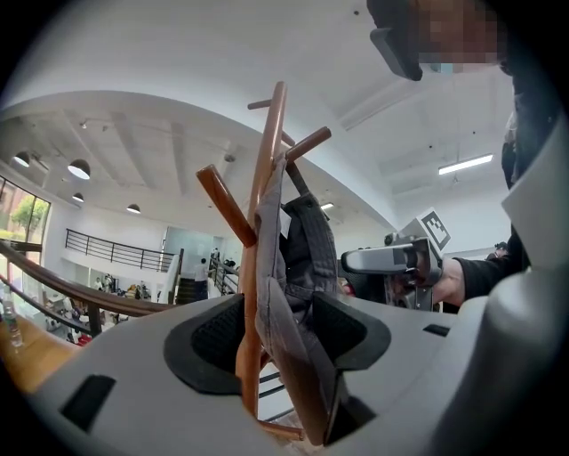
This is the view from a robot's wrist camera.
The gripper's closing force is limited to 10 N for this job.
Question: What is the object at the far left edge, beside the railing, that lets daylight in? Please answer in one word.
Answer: Window

Question: distance the point at (302,259) and the brown wooden coat stand at (268,161)
I need it in m.
Answer: Roughly 0.13m

Question: Quick check: how far is point (320,217) from point (327,178)? I need it in m.
Answer: Roughly 1.33m

Question: Which sits further from the lens, point (164,253) or the point at (302,259)?
Answer: Point (164,253)

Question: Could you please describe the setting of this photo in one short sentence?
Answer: It is a bright, spacious indoor area with white walls and a high white ceiling.

Question: The brown wooden coat stand at (268,161) — depth? I need it in m.
Answer: Roughly 0.16m

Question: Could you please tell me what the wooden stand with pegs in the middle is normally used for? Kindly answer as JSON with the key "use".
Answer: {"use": "hanging coats, hats and bags"}

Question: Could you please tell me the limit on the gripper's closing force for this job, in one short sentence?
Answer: The gripper's closing force is limited to 10 N.

